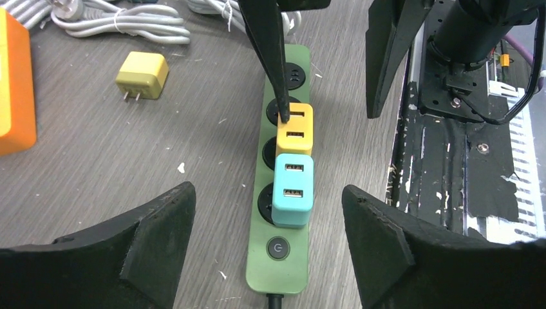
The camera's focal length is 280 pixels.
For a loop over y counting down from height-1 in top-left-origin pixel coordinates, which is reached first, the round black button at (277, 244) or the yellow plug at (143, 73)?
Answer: the round black button
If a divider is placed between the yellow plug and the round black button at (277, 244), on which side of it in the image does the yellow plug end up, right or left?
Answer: left
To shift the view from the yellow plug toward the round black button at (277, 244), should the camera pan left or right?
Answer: right
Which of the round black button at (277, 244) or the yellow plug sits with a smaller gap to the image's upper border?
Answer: the yellow plug
